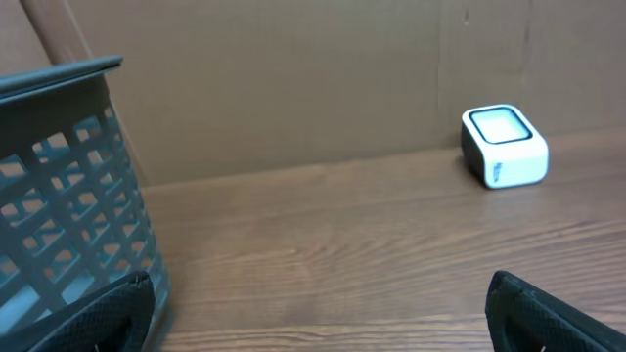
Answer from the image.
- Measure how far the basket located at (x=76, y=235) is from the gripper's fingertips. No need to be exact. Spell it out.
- twenty-two centimetres
